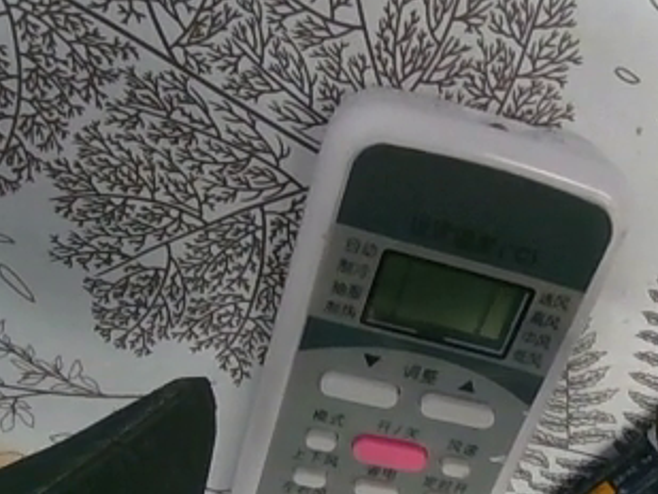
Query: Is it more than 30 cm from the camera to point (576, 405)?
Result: no
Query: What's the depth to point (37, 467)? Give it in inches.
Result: 4.1 in
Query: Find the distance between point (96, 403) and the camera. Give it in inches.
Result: 7.1 in
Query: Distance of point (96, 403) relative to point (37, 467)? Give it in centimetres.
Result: 7.7 cm
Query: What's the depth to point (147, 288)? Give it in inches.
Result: 6.5 in
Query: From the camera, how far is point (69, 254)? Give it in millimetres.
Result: 163 mm
